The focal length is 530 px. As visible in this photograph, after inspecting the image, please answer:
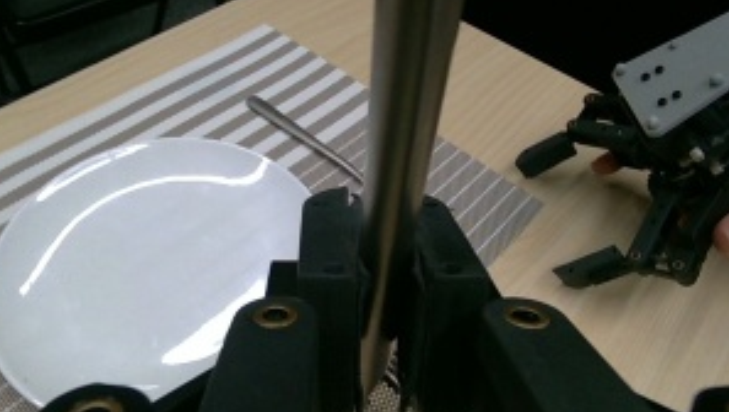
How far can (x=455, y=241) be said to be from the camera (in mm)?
89

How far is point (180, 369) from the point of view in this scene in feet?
0.918

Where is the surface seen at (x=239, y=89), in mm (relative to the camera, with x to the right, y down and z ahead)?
(-104, -96, 435)

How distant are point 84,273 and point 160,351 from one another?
0.072m

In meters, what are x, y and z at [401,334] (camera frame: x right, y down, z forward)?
(0.006, 0.022, 0.093)

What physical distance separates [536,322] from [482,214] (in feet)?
1.033

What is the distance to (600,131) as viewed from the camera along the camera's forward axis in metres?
0.366

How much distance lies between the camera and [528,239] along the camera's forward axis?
374 mm

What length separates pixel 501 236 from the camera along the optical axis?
0.373 metres

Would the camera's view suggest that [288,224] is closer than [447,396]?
No

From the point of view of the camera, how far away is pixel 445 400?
0.085 metres

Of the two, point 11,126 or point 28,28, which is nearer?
point 11,126

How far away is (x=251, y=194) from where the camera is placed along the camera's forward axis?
35.7 centimetres

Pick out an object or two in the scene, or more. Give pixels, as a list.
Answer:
- knife (406, 99)

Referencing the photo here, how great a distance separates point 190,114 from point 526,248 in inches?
10.61

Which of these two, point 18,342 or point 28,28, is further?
point 28,28

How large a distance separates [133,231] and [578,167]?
329mm

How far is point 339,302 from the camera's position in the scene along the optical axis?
7.8 centimetres
